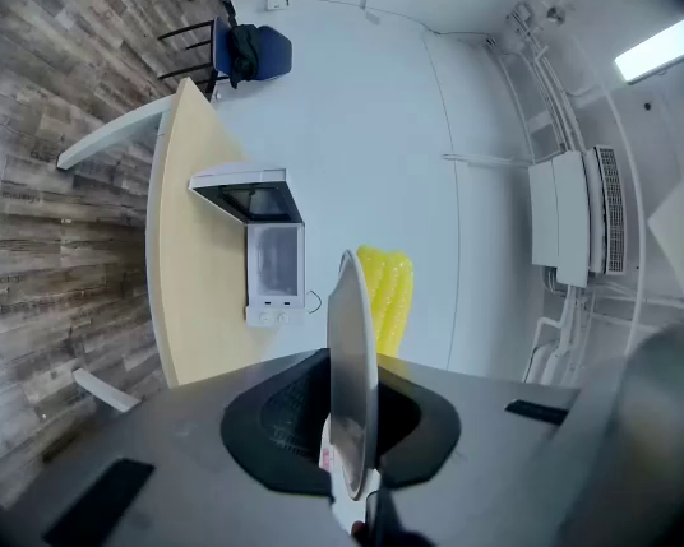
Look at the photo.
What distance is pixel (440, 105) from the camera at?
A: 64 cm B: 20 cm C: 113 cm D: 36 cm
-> C: 113 cm
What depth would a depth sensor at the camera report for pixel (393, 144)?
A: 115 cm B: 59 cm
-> A: 115 cm
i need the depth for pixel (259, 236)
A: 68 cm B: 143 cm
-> A: 68 cm
